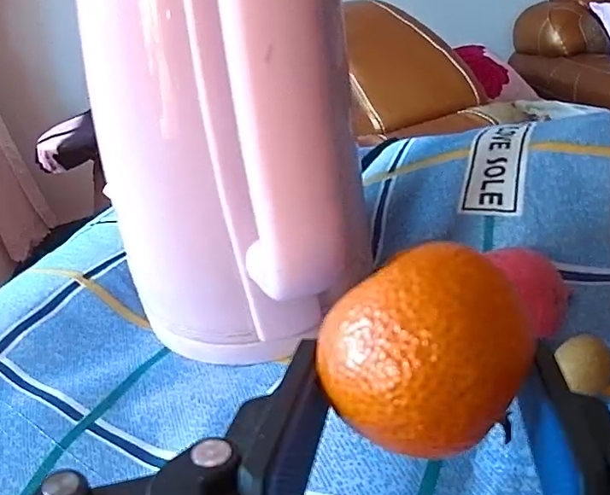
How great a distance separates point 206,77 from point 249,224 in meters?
0.063

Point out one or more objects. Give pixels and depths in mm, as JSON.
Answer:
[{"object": "pink kettle", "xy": [216, 185], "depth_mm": 210}]

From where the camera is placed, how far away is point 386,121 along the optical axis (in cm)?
104.9

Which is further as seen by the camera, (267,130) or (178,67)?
(178,67)

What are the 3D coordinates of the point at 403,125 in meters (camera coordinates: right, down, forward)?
(0.201, -0.253, 1.054)

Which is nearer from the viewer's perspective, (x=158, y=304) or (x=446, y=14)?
(x=158, y=304)

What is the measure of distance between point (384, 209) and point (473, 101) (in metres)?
0.840

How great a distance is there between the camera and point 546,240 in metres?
0.262

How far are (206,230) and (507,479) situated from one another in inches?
6.14

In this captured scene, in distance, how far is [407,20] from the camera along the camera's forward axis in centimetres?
120.9

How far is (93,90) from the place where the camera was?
0.708ft

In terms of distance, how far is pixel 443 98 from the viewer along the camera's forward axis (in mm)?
1065

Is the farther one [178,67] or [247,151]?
[178,67]

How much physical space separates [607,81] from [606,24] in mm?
427

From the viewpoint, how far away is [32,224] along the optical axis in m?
1.955

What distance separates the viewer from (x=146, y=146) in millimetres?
210

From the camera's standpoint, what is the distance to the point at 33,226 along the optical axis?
1959mm

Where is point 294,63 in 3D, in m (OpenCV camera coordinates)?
(-0.004, -0.050, 0.137)
